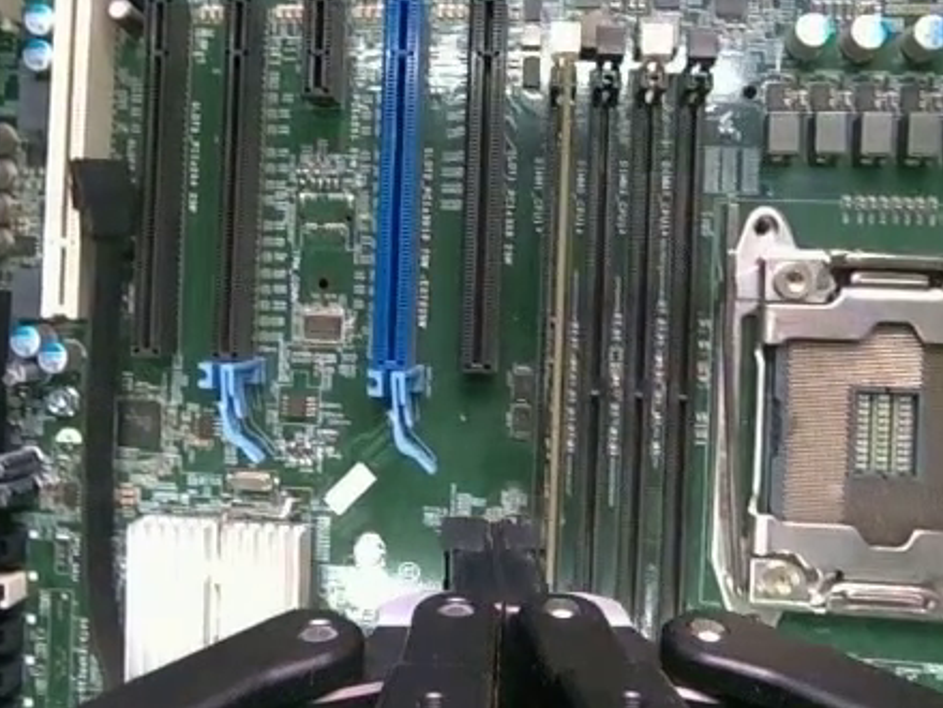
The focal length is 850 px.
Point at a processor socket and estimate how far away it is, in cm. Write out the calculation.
Position in the image: (890, 382)
Edges: (884, 615), (894, 255)
Span in pixels = √((894 − 884)² + (615 − 255)²) = 360 px
Actual span ≈ 8.3 cm
Distance = focal length × actual span ÷ span in pixels = 850 × 8.3 ÷ 360 = 19.6 cm
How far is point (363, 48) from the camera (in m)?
0.212
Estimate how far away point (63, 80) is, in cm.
20.6
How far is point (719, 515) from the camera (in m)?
0.199
